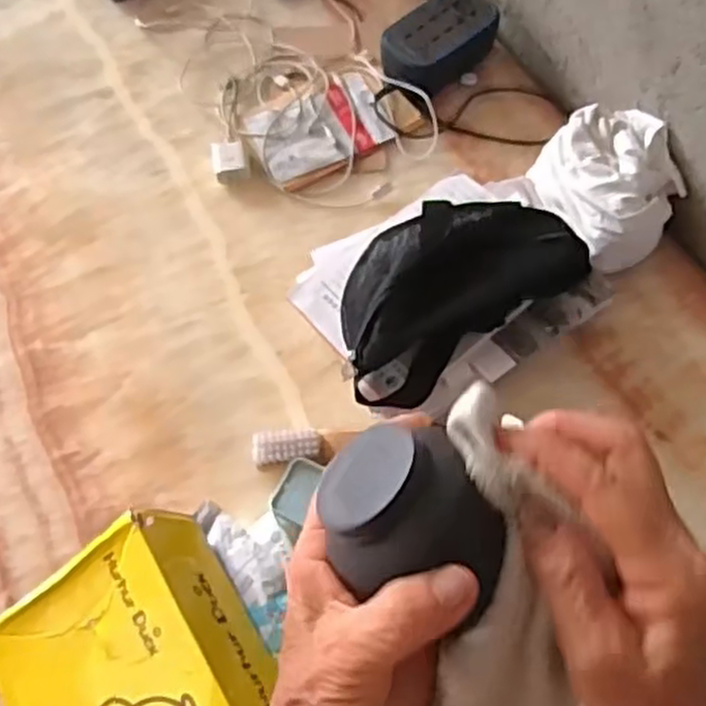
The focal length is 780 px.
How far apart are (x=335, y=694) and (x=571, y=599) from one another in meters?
0.086

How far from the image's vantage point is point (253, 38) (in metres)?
1.064

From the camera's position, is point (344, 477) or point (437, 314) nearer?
point (344, 477)

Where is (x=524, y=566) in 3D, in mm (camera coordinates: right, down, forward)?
(60, 75, 272)

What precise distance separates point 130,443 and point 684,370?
0.593 meters

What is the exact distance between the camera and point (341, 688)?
0.263 meters

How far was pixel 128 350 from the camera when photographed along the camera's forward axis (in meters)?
0.880

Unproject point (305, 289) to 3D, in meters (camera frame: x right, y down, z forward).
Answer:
(-0.053, -0.070, 0.863)

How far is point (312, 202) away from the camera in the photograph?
0.957 m

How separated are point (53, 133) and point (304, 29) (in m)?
0.367

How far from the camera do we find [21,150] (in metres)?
1.025

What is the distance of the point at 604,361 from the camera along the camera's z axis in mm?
831

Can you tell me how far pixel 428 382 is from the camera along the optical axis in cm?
79.9

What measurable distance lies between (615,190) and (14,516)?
72.4 centimetres

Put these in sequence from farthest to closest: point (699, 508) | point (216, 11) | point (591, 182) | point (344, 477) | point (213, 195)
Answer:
point (216, 11) > point (213, 195) > point (591, 182) > point (699, 508) > point (344, 477)

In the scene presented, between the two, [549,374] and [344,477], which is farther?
[549,374]

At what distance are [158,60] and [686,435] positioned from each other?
82.2cm

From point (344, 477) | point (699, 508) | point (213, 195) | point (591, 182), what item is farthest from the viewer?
point (213, 195)

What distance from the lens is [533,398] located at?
0.795 meters

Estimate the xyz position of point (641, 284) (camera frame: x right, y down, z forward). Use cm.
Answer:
(32.1, -7.6, 86.3)

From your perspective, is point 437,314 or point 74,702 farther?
point 437,314

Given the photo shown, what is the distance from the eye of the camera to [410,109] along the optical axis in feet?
3.259

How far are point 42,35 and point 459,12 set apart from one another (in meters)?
0.592
